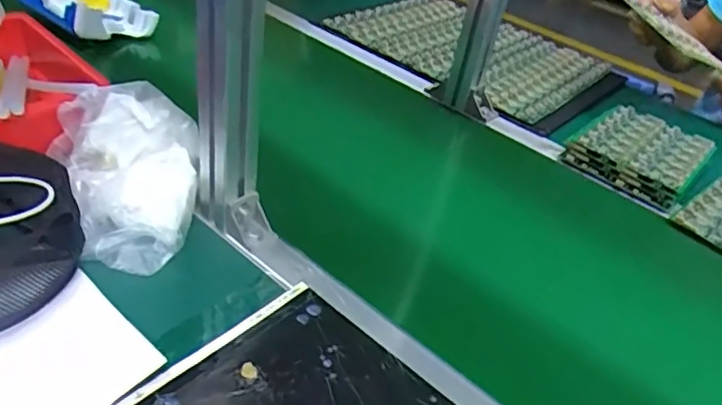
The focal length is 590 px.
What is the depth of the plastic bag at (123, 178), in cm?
58.5
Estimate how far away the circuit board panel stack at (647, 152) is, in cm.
84.6
